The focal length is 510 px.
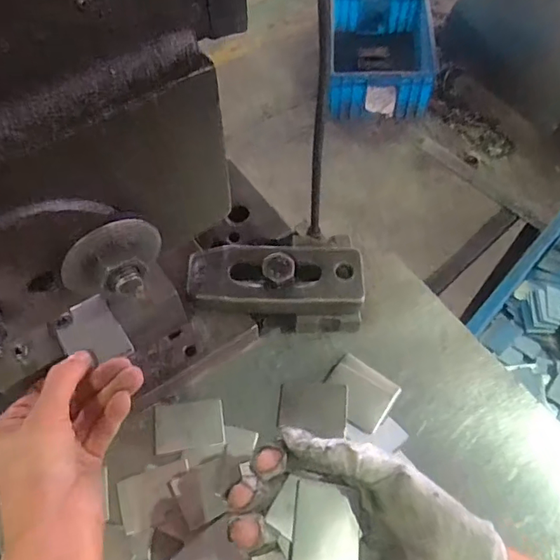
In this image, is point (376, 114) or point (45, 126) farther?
point (376, 114)

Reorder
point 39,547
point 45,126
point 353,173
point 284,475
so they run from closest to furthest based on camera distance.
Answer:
point 45,126, point 39,547, point 284,475, point 353,173

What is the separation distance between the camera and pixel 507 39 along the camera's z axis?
1559 mm

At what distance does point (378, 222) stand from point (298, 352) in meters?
1.062

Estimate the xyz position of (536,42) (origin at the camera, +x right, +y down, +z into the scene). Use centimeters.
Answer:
(73.8, -68.5, 145.7)

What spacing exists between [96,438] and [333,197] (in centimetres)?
120.1

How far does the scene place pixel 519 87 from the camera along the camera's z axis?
156.9cm

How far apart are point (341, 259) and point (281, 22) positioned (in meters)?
1.615

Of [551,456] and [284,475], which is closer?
[284,475]

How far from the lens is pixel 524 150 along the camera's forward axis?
1602 mm

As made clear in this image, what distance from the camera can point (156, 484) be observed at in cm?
34.1

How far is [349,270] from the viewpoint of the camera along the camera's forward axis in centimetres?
38.3

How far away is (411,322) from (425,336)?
0.050ft

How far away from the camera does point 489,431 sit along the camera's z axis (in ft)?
1.189

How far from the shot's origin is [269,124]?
5.335ft

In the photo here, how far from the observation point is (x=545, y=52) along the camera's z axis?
1.434 meters

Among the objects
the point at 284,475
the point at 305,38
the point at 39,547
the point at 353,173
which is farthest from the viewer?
the point at 305,38

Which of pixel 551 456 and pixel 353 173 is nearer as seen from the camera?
pixel 551 456

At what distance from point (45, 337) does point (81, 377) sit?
40mm

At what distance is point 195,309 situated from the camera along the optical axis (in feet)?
1.266

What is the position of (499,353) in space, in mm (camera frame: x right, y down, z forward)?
(277, 93, 639)

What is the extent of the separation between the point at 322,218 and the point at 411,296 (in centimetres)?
100.5

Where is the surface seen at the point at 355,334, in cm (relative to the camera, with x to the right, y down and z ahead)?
(6.0, 4.3, 39.9)
